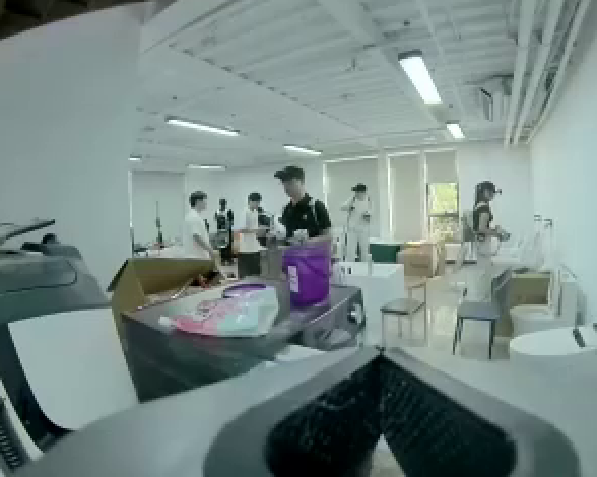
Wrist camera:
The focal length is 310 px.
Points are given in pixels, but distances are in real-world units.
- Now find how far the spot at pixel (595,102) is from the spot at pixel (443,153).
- 316.5 cm
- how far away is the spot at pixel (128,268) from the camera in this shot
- 131.2 cm
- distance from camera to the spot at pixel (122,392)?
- 56.7 cm
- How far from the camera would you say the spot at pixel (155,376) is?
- 81.0 cm
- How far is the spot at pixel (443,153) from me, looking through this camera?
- 439.4 cm
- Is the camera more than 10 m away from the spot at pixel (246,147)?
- Nope
